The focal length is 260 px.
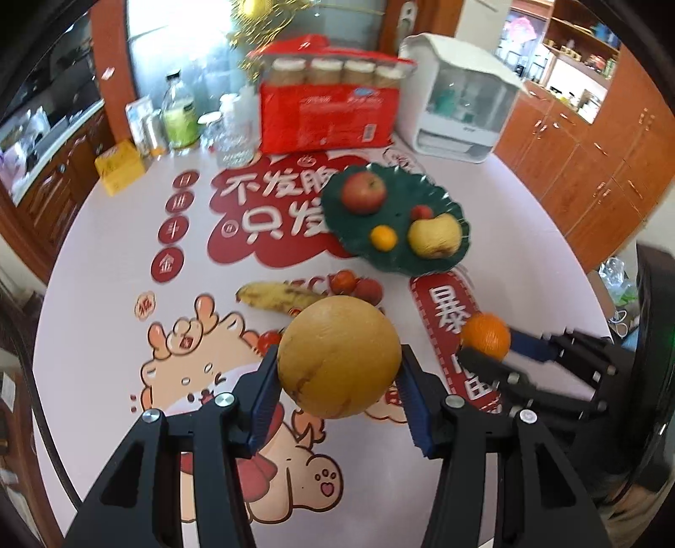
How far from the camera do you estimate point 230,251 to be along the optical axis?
330 millimetres

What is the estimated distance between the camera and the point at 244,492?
186 mm

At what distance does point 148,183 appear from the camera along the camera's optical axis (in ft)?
1.295

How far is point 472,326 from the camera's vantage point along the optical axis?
0.161 metres

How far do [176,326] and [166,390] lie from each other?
0.079 metres

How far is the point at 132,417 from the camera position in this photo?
199 millimetres

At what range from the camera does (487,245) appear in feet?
1.315

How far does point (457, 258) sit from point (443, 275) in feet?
0.104

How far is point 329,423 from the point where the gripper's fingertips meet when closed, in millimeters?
149

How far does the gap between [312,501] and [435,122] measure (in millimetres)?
653

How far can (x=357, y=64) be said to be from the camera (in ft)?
1.132

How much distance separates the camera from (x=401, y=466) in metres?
0.218

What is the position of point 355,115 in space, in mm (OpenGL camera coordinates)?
(38, 328, -421)

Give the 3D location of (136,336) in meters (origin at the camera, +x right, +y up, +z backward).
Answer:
(-0.249, -0.064, -0.250)

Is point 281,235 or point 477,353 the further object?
point 281,235

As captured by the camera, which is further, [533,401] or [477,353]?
[477,353]

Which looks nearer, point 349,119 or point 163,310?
point 163,310

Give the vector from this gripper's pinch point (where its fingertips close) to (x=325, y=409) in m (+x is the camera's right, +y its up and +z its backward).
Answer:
(-0.003, -0.011, 0.042)

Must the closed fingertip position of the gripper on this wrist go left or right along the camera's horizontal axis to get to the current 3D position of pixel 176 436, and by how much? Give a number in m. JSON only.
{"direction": "left", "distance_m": 0.049}

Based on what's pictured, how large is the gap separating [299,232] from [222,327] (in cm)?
17.0

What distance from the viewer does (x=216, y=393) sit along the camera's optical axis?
236 mm

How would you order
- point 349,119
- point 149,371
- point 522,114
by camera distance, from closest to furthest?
point 149,371, point 349,119, point 522,114

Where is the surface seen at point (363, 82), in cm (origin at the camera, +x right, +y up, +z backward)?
(5.2, 37.6, -37.0)

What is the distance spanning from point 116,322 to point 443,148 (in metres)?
0.726

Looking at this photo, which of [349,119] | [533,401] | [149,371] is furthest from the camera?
[349,119]

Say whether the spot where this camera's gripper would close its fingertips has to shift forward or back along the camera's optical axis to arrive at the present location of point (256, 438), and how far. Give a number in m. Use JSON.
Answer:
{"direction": "back", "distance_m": 0.065}

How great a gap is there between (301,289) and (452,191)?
0.388 m
